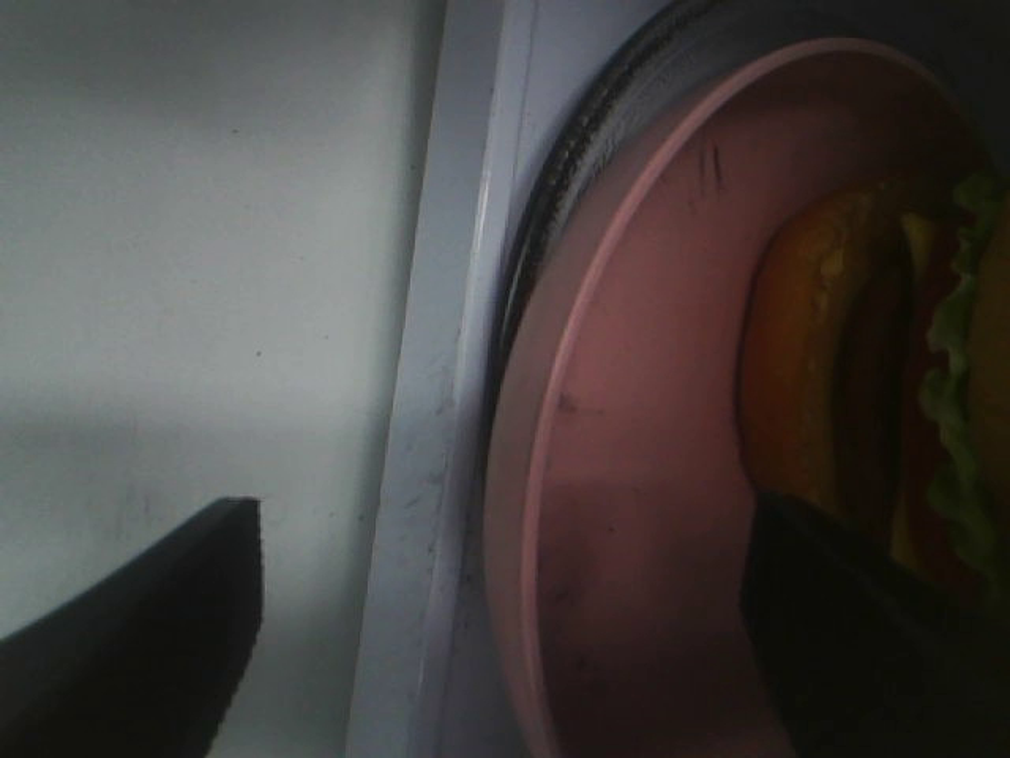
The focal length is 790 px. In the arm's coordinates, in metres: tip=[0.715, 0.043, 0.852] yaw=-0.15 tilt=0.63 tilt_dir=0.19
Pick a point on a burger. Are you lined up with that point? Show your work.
Burger: pixel (875, 390)
Going straight down, the gripper lands at: (278, 418)
Offset right in the picture ≈ 0.115 m
Offset up in the picture ≈ 0.010 m
Picture right, in the arm's axes = (cos(yaw), sin(yaw)) = (cos(-0.15), sin(-0.15)) = (0.989, -0.149)
Picture up, in the arm's axes = (-sin(yaw), cos(yaw)) = (0.149, 0.989)
Move = offset right · picture right + offset up · picture up = 0.115 · (0.989, -0.149) + 0.010 · (0.149, 0.989) = (0.115, -0.007) m
Goal = tip + move = (0.715, 0.043) + (0.115, -0.007) = (0.830, 0.036) m
Length of the move = √(0.115² + (-0.007)²) = 0.115 m
Lined up (within 0.02 m)? 0.115 ≥ 0.02, so no
